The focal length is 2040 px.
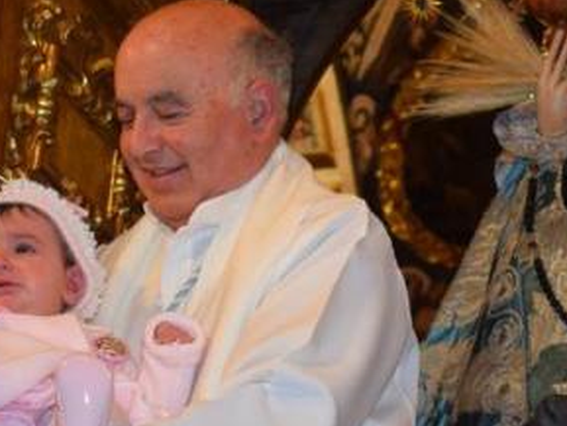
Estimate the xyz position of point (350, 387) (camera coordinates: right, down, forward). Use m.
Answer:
(0.09, 0.25, 2.87)

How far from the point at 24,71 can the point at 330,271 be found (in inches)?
58.2

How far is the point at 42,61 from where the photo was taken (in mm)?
4392

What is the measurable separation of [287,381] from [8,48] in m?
1.64

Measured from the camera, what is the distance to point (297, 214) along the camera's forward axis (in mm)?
3182

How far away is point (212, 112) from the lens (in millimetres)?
3298

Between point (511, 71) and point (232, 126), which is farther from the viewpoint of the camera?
point (511, 71)

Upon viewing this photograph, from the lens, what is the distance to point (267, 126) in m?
3.37

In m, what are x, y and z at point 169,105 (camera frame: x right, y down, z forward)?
(-0.18, -0.17, 3.29)

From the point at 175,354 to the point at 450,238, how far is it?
579 centimetres

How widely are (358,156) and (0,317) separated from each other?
19.0 ft

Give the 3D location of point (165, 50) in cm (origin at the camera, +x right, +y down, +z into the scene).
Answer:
(-19, -26, 329)

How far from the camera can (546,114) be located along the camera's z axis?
400cm

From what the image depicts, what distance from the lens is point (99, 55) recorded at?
4652mm

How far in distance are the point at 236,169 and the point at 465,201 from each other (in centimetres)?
542

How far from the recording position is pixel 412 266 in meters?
8.60

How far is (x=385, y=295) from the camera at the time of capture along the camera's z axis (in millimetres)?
3062

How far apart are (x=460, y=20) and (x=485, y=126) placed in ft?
13.5

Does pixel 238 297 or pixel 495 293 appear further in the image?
pixel 495 293

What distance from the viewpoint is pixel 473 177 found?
8700 mm
